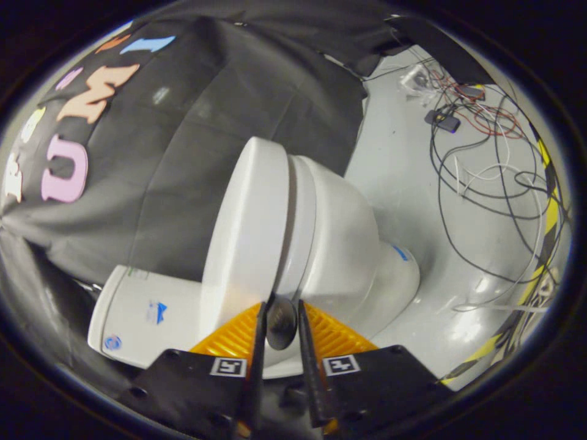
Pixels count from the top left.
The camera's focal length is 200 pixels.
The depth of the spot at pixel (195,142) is 56.2 cm.
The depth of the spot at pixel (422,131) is 38.7 cm.
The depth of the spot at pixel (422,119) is 38.7 cm.
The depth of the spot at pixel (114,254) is 51.2 cm.
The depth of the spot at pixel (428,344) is 20.6 cm.
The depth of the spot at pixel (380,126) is 56.7 cm.
